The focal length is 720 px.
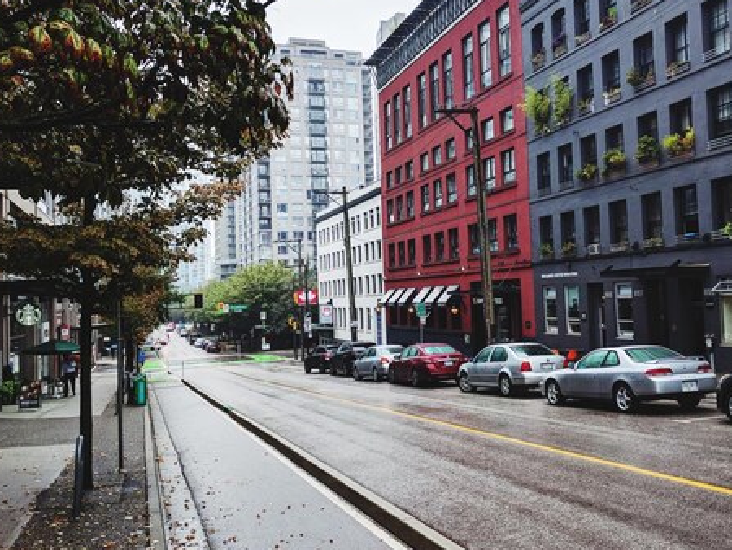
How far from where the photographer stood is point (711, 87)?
892 inches

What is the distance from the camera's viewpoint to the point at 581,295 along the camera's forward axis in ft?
96.3

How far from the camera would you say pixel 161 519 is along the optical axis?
26.1 feet

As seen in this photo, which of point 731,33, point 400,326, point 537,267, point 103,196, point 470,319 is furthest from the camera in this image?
point 400,326

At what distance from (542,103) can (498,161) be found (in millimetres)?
5285

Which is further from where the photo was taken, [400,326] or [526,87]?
[400,326]

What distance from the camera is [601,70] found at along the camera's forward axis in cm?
2826

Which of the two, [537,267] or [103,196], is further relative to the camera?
[537,267]

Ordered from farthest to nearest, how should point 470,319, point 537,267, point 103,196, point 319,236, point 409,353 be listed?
point 319,236
point 470,319
point 537,267
point 409,353
point 103,196

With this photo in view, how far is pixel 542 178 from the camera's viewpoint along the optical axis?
107 ft

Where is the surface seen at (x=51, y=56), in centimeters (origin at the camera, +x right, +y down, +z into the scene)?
(-227, -159, 531)

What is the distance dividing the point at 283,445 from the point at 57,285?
200 inches

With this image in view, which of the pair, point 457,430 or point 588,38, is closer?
point 457,430

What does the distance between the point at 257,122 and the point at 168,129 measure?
776 millimetres

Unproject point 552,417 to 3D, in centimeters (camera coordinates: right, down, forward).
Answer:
(396, 302, 1511)

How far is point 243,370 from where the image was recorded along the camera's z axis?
1921 inches

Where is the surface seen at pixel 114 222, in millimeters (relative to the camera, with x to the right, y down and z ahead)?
(-3536, -750, 10347)

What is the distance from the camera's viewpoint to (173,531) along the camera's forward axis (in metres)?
7.95

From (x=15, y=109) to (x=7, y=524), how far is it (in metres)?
4.76

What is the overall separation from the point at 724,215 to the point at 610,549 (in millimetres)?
19599

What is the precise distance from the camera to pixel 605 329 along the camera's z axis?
28.2 meters

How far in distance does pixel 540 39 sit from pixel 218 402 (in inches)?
863

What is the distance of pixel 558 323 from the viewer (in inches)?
1221
